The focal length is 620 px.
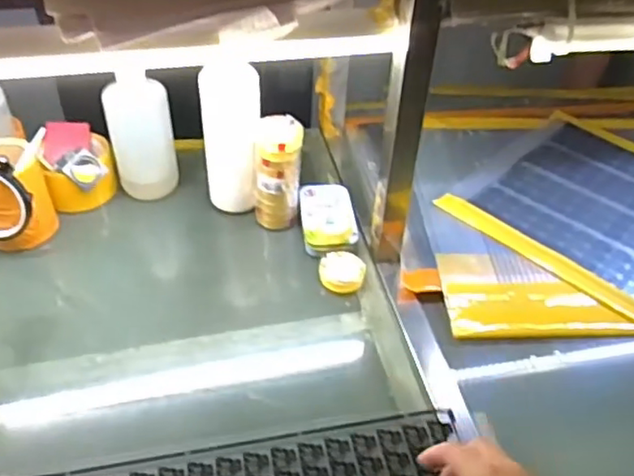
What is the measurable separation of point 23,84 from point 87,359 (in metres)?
0.33

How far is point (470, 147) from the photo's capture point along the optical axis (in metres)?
0.89

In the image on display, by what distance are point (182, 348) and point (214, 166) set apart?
0.23m

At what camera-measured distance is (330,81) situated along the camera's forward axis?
0.85 metres

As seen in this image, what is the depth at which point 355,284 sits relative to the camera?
689 mm

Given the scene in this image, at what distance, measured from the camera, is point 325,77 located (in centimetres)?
84.9

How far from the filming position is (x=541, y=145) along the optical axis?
2.910ft

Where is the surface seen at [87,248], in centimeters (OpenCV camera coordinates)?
(-29.7, 1.4, 79.3)

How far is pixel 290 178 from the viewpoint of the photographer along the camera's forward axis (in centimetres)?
71.4

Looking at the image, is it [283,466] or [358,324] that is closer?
[283,466]

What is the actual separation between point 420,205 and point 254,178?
216 millimetres

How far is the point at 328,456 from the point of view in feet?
1.77

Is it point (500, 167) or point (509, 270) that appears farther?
point (500, 167)

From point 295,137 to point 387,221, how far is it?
138 mm

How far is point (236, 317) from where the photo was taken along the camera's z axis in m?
0.90

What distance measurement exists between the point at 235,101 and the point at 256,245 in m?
0.19

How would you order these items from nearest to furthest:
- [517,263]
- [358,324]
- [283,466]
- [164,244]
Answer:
[283,466]
[358,324]
[517,263]
[164,244]

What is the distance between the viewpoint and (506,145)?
35.01 inches

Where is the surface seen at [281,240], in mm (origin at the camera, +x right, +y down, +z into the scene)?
(-46, 3, 783)

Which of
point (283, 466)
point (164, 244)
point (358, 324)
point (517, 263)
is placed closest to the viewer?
point (283, 466)

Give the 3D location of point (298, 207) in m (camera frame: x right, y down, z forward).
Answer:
(-0.023, -0.037, 0.749)

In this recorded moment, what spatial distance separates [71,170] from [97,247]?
0.12 metres

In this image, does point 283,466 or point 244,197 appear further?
point 244,197
